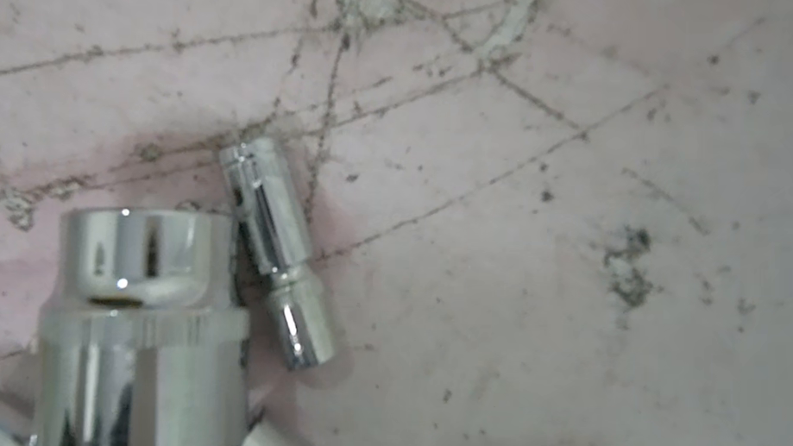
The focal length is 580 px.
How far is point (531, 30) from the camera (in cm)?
10.1
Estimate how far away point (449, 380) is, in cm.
10.6
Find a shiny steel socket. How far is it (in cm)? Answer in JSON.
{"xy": [254, 160], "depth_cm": 9.5}
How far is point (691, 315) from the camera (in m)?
0.10
